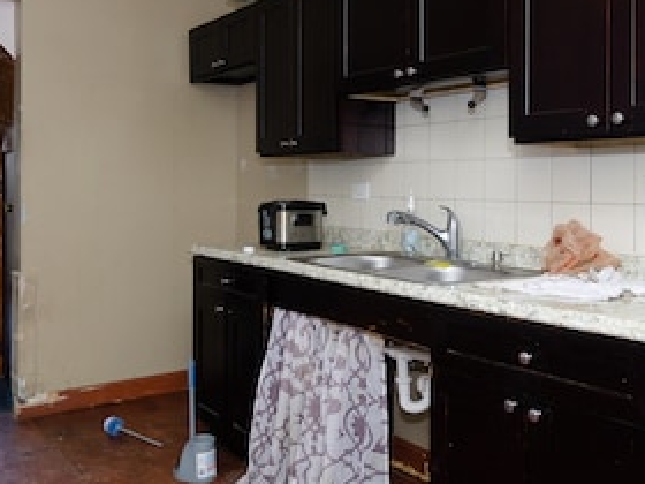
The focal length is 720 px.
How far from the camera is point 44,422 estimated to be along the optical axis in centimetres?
377

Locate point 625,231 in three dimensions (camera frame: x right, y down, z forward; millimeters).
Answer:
(960, -37, 2246)

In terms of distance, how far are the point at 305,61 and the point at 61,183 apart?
5.26 ft

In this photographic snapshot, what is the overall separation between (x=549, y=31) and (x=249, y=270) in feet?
5.11

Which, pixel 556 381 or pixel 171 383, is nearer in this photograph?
pixel 556 381

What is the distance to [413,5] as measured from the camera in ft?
8.26

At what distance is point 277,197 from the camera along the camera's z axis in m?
4.10

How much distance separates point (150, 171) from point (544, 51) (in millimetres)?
2661

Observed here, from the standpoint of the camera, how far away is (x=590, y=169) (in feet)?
7.71

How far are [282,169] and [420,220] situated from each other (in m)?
1.39

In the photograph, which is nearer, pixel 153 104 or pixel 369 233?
pixel 369 233

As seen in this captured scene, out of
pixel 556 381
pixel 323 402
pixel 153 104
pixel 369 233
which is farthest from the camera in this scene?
pixel 153 104

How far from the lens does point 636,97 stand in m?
1.83

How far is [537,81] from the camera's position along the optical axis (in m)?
2.08

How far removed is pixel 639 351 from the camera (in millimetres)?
1529

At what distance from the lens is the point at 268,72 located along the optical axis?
11.1 feet

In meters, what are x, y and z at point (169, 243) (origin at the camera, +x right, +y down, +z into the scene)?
(-0.90, 0.00, 4.23)

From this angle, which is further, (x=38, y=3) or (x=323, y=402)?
(x=38, y=3)

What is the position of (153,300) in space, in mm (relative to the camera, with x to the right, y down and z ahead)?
(-980, 330, 4198)

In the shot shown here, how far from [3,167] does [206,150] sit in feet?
3.99

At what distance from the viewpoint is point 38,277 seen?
385 centimetres

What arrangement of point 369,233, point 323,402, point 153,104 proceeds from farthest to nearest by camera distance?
point 153,104 > point 369,233 > point 323,402

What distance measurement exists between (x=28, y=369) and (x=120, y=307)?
57 centimetres
